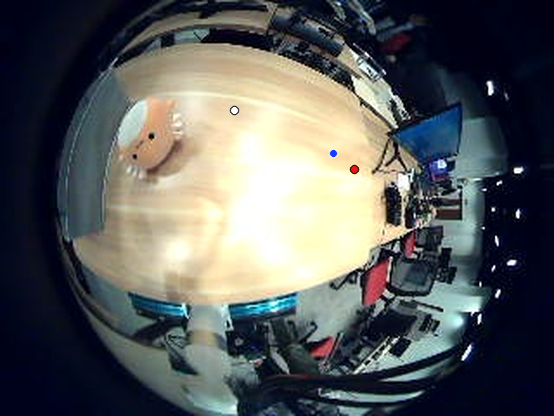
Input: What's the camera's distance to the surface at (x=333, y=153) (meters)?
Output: The distance between the lens and the surface at (x=333, y=153) is 0.371 m.
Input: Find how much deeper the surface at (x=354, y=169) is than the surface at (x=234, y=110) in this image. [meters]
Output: With the surface at (x=234, y=110) set to zero depth, the surface at (x=354, y=169) sits at 0.146 m.
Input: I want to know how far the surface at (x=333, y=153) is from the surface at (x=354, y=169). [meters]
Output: Measured in 3D, the distance from the surface at (x=333, y=153) to the surface at (x=354, y=169) is 0.101 m.
